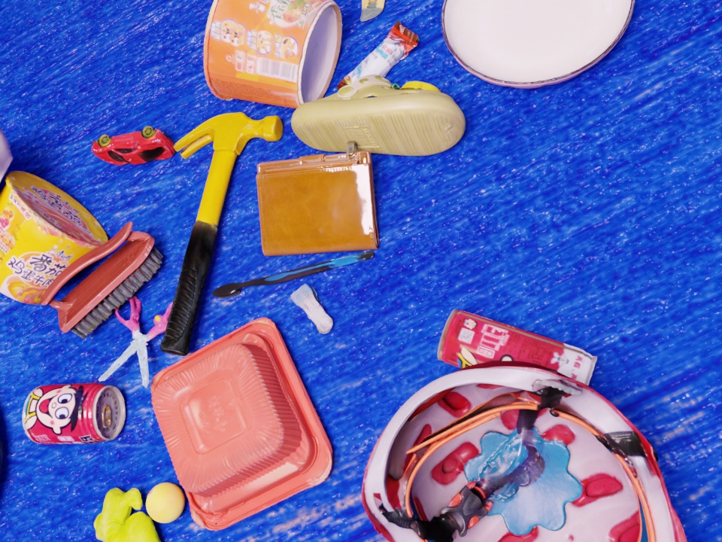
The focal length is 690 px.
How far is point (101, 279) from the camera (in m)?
0.772
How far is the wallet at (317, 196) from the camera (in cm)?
75.0
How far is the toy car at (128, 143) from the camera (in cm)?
86.5
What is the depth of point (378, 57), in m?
0.783
